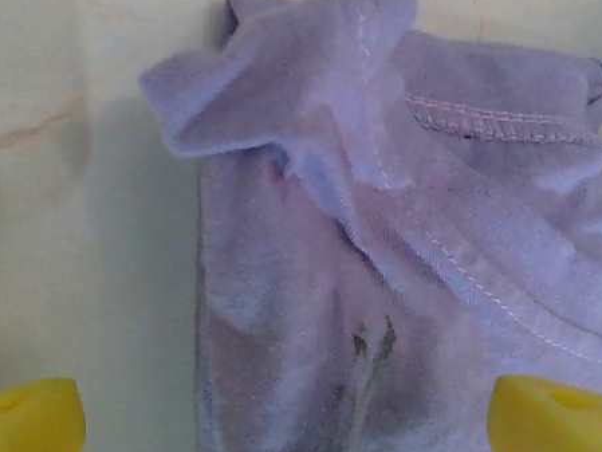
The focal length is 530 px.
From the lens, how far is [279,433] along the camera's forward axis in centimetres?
11.1

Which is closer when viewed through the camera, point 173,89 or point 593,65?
point 173,89

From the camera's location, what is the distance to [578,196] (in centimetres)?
18.5

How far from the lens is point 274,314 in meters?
0.11

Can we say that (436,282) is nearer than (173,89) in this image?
No

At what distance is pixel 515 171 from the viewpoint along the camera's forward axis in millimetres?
167

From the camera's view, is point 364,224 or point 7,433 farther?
point 364,224

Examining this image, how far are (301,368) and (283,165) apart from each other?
1.68 inches

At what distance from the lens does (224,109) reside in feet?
0.33

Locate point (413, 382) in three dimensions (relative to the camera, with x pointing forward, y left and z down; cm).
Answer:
(12.9, -2.7, 3.8)

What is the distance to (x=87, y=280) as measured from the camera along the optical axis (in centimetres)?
10.9

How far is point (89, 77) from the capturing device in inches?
4.27

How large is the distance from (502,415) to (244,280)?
0.05 m

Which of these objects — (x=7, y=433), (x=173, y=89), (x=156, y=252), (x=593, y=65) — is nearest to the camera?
(x=7, y=433)

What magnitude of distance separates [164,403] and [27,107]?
0.230ft

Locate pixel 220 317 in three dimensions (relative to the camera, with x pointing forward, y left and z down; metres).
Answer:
(0.108, 0.016, 0.019)

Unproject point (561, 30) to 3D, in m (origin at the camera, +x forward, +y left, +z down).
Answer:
(0.221, -0.109, -0.082)

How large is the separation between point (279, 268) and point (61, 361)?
4.8 centimetres

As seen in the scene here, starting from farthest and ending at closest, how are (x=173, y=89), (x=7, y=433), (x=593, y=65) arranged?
1. (x=593, y=65)
2. (x=173, y=89)
3. (x=7, y=433)

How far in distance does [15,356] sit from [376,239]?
81 millimetres

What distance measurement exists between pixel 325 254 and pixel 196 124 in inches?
1.62

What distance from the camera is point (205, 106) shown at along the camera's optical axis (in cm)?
10.1

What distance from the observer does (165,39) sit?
0.12 metres
